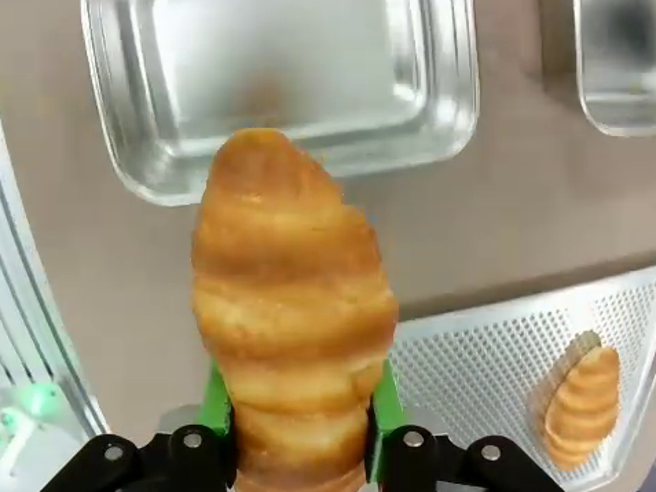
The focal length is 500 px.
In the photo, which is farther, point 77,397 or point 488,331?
point 77,397

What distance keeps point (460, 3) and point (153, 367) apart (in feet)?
1.015

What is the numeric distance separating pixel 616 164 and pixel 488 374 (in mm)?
196

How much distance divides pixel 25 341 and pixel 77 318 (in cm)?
23.2

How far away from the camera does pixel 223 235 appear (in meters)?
0.107

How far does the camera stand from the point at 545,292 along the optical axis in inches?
14.35

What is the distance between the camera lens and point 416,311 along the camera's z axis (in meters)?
0.353

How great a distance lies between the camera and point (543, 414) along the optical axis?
1.392ft

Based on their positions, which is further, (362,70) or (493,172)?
(493,172)

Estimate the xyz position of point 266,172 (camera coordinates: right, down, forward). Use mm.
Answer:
(-14, -17, 110)

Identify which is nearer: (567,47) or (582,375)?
(567,47)

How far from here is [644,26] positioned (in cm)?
28.4

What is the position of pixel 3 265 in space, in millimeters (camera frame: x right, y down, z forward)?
(-331, 22, 434)

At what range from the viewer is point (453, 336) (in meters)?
0.367

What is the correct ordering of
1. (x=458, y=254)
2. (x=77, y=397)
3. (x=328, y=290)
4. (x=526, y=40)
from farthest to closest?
(x=77, y=397)
(x=458, y=254)
(x=526, y=40)
(x=328, y=290)

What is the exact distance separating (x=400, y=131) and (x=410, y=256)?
0.094 m

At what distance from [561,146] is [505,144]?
0.046m

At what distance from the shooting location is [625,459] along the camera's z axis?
48.0 centimetres

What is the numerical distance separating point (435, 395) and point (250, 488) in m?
0.299

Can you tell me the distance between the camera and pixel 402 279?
13.37 inches

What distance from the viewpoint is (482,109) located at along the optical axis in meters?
0.298

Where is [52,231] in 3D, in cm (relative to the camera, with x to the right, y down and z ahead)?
(-17.8, -0.9, 28.8)

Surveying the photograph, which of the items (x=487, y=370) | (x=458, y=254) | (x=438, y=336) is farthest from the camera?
(x=487, y=370)
